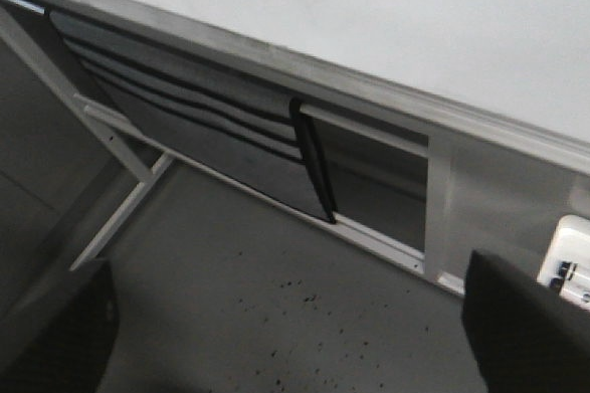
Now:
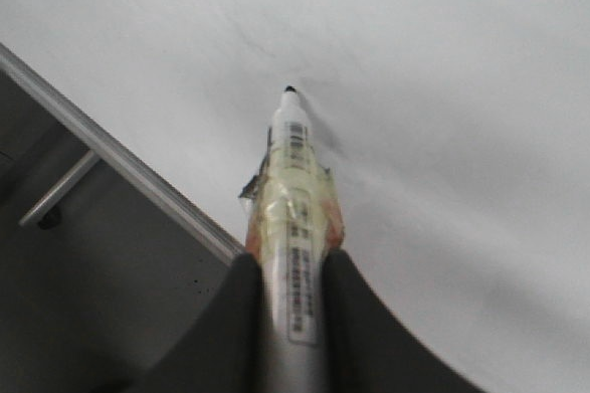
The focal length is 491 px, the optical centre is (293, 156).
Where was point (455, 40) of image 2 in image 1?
out of view
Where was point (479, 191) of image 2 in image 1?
out of view
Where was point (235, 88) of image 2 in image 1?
out of view
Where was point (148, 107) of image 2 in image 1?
out of view
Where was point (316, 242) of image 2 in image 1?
out of view
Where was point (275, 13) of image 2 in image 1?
out of view
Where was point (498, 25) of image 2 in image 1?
out of view
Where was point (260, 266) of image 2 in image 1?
on the gripper
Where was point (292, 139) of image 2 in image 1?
out of view
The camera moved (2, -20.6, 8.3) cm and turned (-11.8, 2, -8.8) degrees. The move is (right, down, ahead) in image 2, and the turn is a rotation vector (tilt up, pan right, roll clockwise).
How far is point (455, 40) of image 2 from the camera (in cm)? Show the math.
Match in image 1: out of view, so can't triangulate
Estimated depth ≈ 13.8 cm
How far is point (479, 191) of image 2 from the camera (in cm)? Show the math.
Match in image 1: out of view, so can't triangulate
Estimated depth ≈ 15.7 cm
